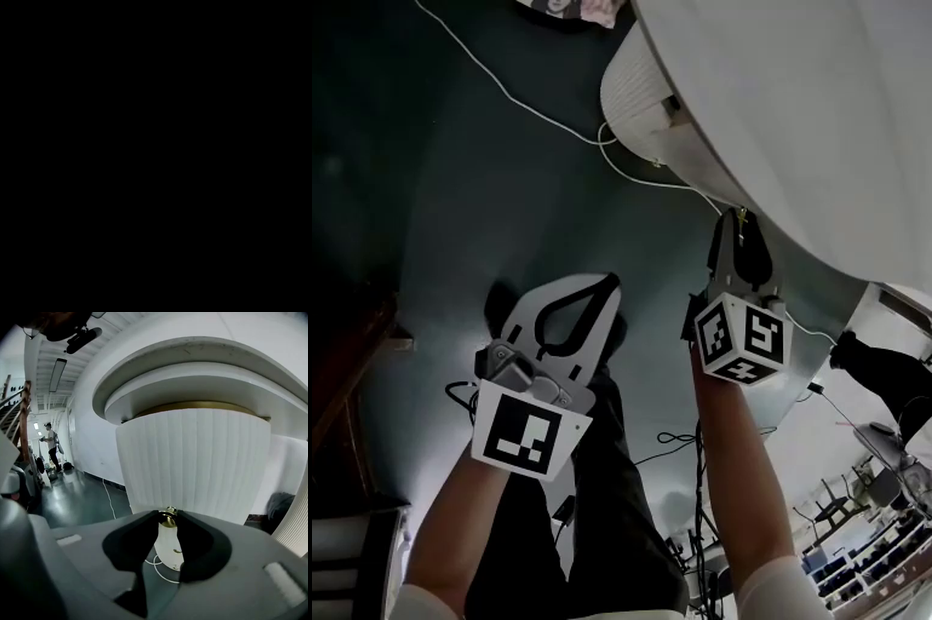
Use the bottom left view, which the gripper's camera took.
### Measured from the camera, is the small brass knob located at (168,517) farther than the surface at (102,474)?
no

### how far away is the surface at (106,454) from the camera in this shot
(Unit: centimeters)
It's roughly 127.7 cm from the lens.

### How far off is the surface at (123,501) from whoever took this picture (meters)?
The depth is 1.045 m.

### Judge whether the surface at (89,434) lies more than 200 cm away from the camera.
no

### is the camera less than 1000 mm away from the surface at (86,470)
no

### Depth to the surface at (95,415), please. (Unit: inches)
47.4 in.

